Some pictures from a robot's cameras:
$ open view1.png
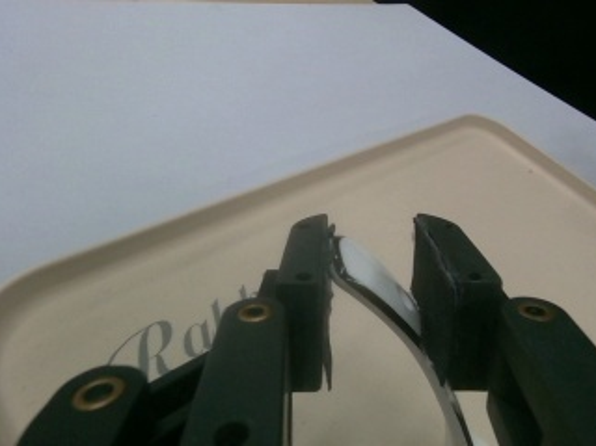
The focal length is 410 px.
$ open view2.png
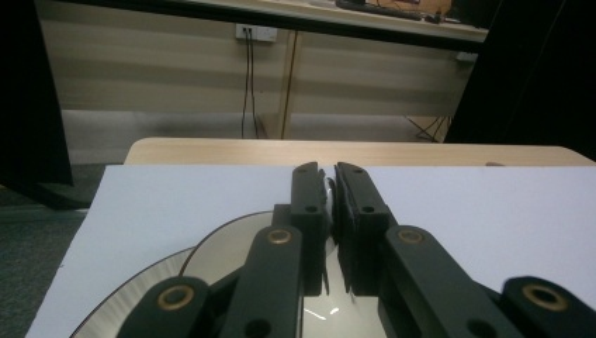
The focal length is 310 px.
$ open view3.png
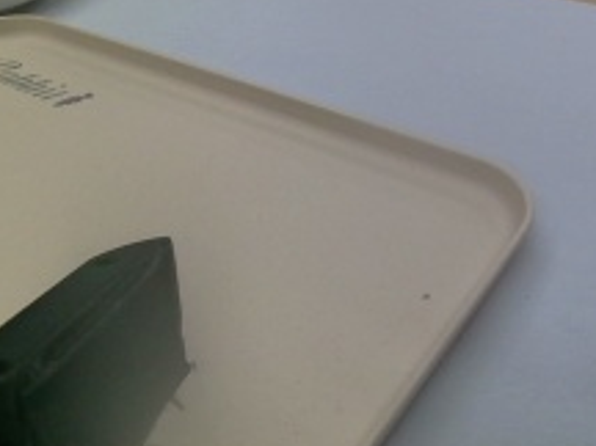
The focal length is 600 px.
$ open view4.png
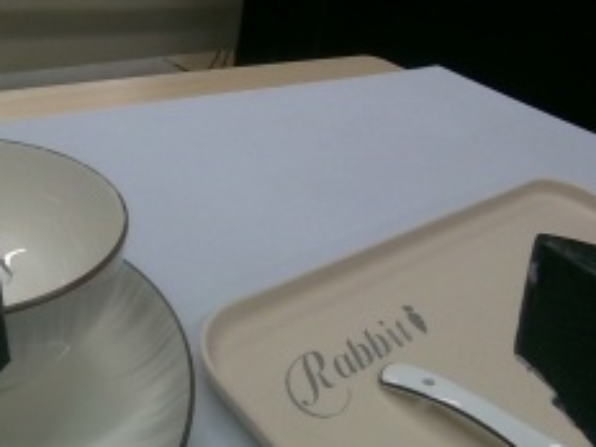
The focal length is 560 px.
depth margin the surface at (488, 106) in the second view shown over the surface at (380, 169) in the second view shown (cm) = 84.4
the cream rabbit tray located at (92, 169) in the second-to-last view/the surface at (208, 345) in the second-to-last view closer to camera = surface at (208, 345) in the second-to-last view
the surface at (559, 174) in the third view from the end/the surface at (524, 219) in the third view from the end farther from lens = surface at (559, 174) in the third view from the end
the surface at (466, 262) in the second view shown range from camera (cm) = 27.4
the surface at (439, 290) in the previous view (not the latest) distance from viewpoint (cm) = 20.2
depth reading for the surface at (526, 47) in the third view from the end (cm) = 108.4
